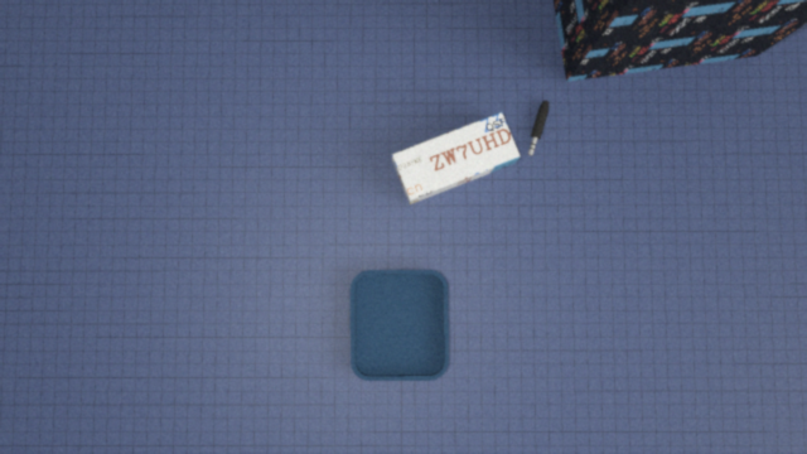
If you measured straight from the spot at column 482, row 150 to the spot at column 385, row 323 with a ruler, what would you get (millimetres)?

142 mm

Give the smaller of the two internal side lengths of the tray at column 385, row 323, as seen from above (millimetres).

63 mm

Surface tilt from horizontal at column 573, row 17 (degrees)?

90°

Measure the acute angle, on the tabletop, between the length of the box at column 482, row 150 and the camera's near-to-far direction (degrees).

69°

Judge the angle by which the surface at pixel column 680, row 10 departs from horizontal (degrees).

90°

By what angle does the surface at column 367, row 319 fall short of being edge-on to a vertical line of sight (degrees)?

90°

